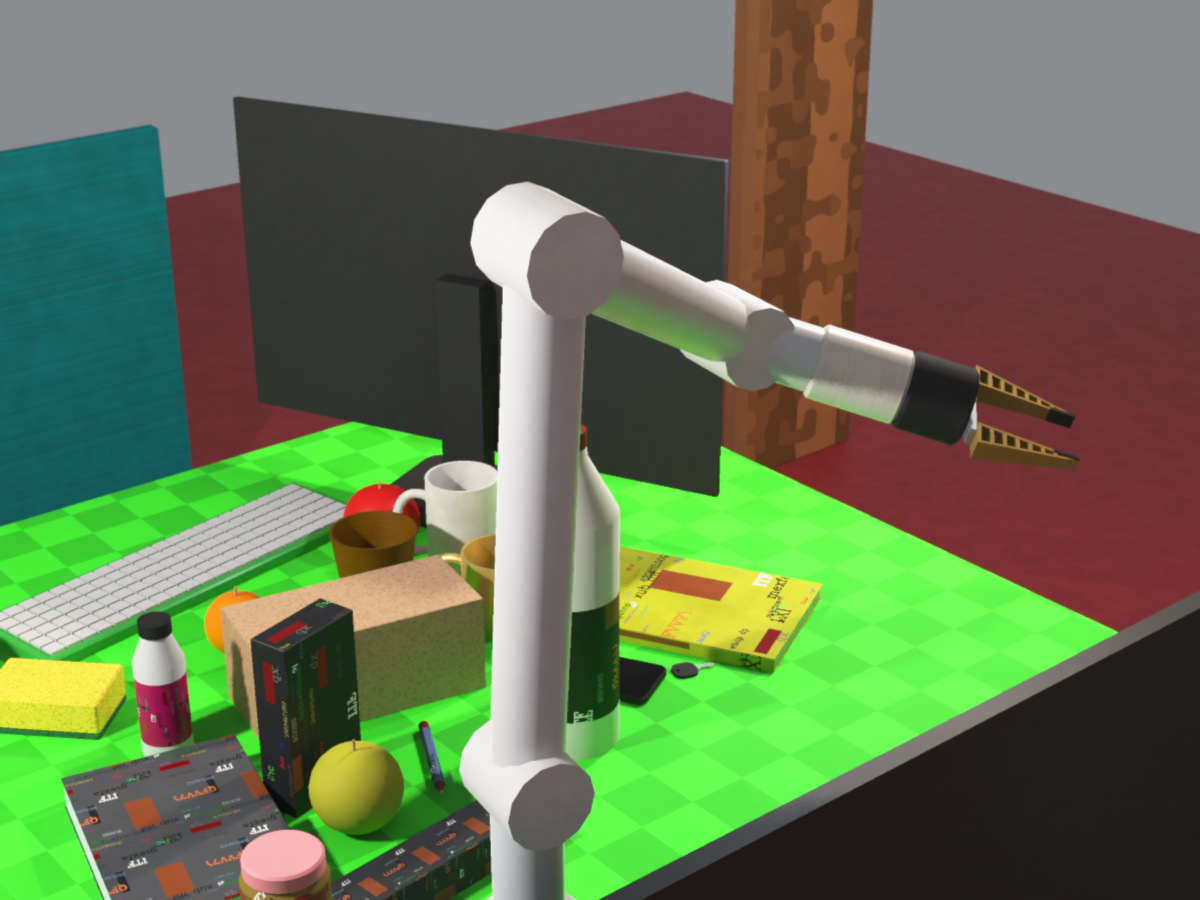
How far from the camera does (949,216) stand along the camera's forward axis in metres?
6.344

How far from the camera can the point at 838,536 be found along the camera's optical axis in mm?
2135

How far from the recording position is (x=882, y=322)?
5.423m

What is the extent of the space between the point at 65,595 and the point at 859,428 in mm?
3017

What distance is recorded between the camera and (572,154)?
78.00 inches

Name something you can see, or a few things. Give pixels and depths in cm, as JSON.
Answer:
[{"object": "bottle", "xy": [161, 686], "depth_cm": 169.4}, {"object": "monitor", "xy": [417, 298], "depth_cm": 214.1}]

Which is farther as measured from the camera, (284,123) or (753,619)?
(284,123)

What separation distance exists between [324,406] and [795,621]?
26.17 inches

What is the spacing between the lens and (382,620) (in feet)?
5.777

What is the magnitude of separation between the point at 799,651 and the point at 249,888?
28.20 inches

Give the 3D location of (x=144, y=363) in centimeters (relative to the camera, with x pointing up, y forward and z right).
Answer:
(18.2, 397.2, -95.6)

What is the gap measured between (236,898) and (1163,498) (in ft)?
10.772

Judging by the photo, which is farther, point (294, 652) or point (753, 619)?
point (753, 619)

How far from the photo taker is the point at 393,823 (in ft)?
5.373

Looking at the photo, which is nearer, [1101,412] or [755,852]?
[755,852]

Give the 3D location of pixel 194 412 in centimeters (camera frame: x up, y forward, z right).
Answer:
(9.6, 483.5, -103.6)

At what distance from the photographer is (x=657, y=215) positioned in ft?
6.440

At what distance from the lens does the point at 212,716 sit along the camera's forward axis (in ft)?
5.887
